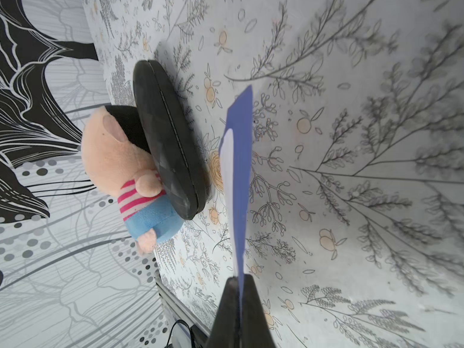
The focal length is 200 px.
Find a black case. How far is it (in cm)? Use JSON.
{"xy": [166, 129], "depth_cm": 19.2}
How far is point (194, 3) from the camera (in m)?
0.162
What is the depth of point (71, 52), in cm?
45.7
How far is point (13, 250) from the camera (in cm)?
38.2
